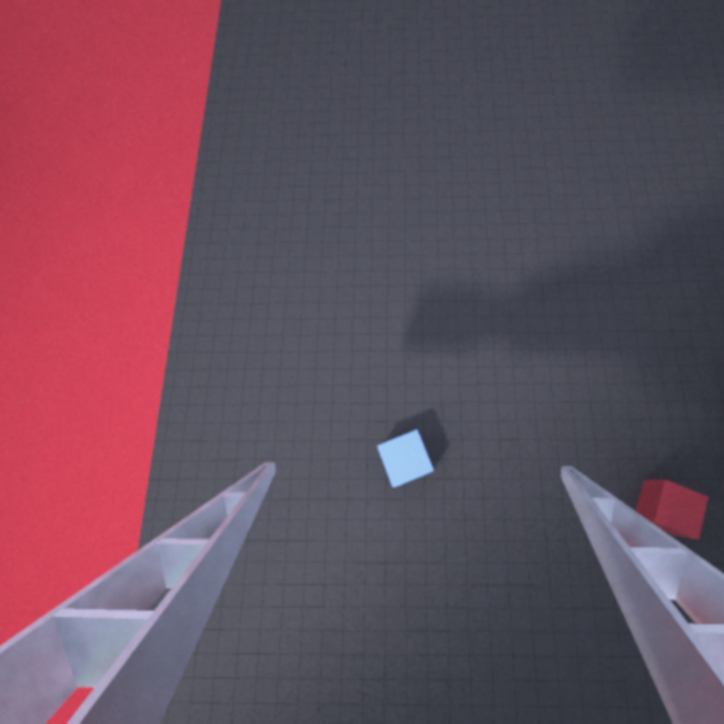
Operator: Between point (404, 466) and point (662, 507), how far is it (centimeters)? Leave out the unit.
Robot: 14
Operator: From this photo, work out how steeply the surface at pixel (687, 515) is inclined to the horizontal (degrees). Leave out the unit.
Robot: 0
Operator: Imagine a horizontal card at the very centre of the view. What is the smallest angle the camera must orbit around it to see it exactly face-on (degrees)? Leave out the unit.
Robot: 17
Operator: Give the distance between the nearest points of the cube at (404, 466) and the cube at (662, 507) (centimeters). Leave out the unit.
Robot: 12
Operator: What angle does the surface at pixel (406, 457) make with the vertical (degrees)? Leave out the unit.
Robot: 90
